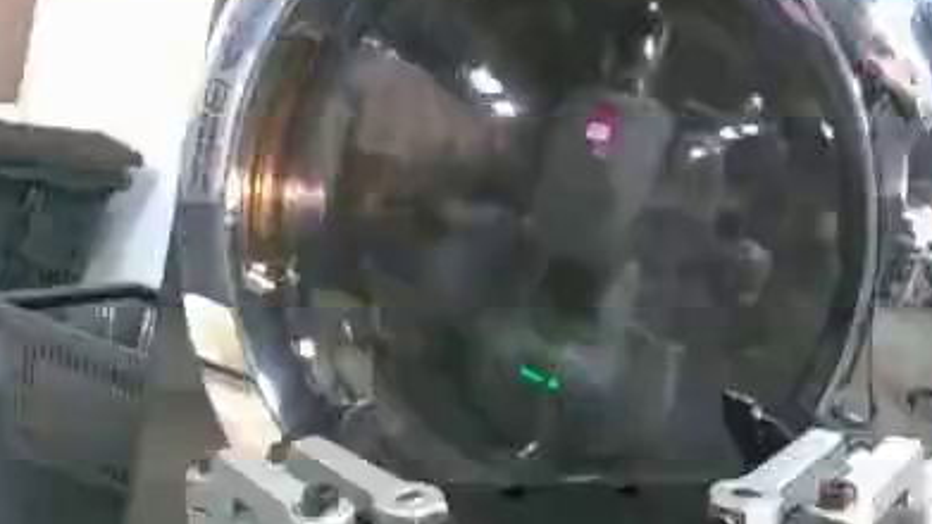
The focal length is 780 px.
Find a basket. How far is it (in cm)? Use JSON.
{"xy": [84, 384], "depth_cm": 109.5}
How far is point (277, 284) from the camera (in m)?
0.558
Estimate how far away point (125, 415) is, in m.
1.085
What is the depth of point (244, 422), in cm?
52.5
